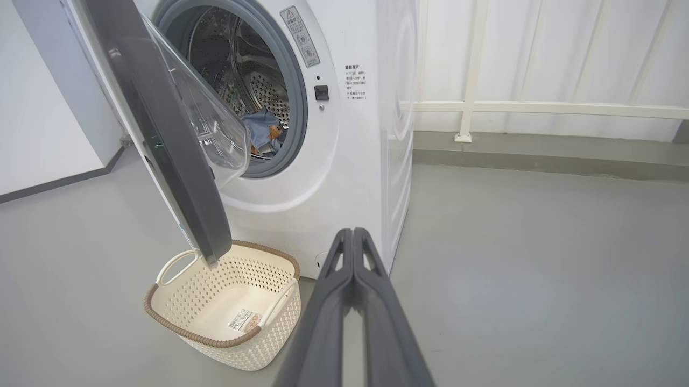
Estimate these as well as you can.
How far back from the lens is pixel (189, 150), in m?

0.224 metres

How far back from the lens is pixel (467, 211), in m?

0.869 metres

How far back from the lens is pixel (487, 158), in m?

1.108 metres

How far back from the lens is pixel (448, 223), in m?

0.821 metres

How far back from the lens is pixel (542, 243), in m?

0.709 metres

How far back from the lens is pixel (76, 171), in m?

1.352 metres

